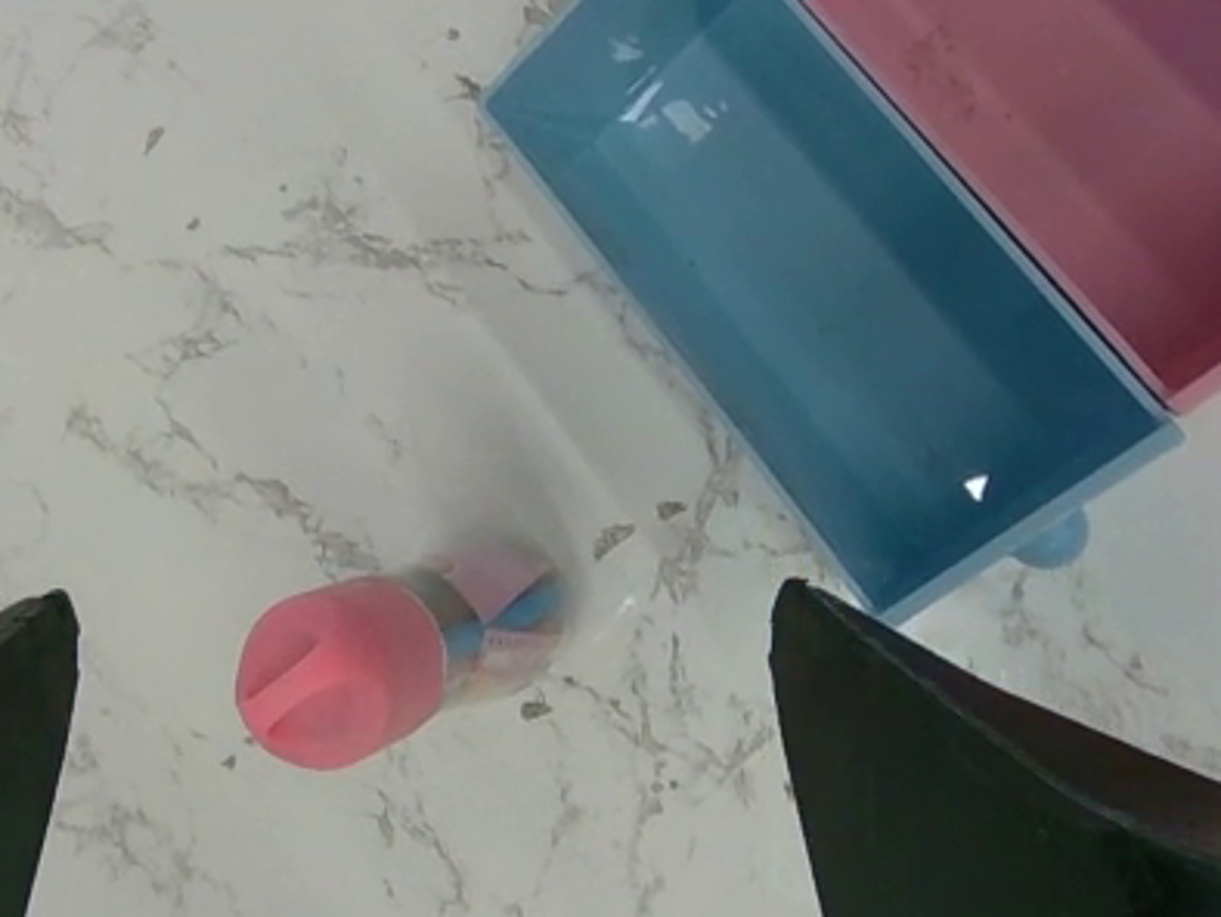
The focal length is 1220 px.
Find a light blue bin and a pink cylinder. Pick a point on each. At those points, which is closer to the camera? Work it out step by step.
Light blue bin: pixel (680, 336), depth ≈ 30.6 cm
Pink cylinder: pixel (354, 670), depth ≈ 27.2 cm
Compare the depths: 27.2 < 30.6
Closer to the camera: pink cylinder
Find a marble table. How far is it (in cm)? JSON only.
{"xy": [199, 181], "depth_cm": 44.4}
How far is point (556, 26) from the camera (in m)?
0.303
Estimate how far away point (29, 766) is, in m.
0.132
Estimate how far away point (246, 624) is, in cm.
44.3
